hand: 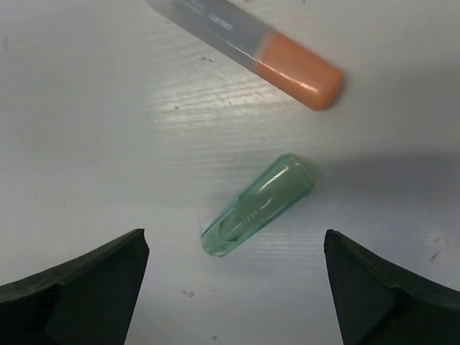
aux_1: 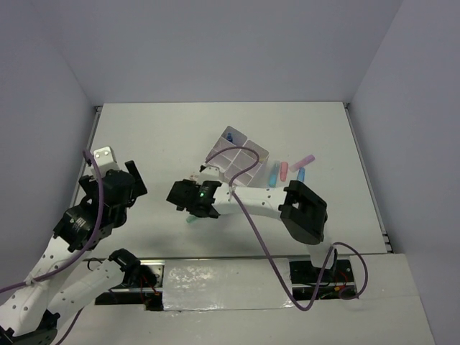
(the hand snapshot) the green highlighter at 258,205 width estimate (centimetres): 2.5
